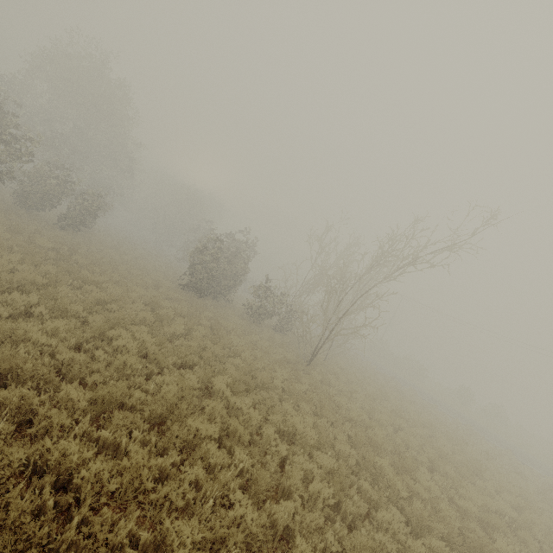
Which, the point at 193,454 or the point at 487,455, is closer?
the point at 193,454

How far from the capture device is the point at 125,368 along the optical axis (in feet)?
22.6

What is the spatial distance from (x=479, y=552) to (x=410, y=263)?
1052cm

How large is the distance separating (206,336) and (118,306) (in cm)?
392

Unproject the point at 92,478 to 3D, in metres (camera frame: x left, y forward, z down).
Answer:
(2.58, 3.87, 2.83)

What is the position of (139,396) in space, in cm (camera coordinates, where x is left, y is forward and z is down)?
(304, 614, 266)

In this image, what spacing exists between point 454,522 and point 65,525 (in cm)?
879

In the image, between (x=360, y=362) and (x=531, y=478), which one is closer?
(x=531, y=478)

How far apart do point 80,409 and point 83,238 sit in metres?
21.3

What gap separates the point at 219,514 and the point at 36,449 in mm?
2867

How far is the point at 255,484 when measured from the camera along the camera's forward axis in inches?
207

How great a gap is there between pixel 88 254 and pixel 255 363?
13.1 metres

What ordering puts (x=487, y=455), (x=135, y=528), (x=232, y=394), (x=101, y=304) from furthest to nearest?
(x=487, y=455)
(x=101, y=304)
(x=232, y=394)
(x=135, y=528)

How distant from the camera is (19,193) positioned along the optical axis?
20.1 metres

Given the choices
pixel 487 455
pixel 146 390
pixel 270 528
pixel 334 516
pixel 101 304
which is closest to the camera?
pixel 270 528

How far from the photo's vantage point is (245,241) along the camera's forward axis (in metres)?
26.4

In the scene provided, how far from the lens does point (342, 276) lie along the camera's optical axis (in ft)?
52.3

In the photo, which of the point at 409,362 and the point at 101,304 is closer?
the point at 101,304

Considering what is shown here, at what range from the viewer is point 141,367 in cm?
727

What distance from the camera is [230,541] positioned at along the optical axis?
3723 millimetres

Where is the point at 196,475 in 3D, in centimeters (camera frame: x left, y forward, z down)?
(140, 485, 349)

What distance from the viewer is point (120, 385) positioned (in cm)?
578
